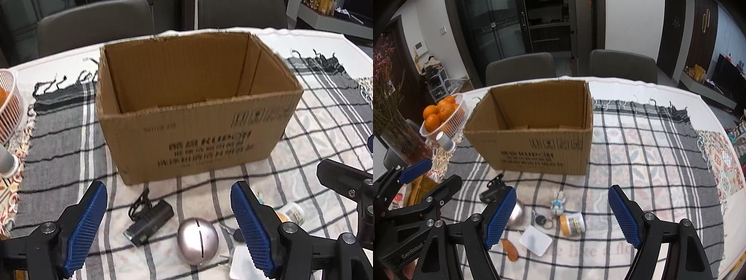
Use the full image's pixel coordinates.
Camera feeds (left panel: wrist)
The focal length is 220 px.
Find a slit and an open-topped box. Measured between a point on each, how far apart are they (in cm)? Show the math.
Slit: at (201, 245), depth ≈ 23.2 cm
Open-topped box: at (200, 113), depth ≈ 21.4 cm
Gap across the image ≈ 15.2 cm
Depth gap = 23.2 - 21.4 = 1.8 cm
Total distance = sqrt(gap across the image^2 + depth gap^2) = sqrt(15.2^2 + 1.8^2) = 15.3 cm
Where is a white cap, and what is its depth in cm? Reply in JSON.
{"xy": [0, 155], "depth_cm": 29.4}
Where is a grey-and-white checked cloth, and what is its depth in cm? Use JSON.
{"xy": [325, 113], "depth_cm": 39.7}
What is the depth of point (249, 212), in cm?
8.8
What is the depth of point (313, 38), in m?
0.642
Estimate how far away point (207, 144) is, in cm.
25.9
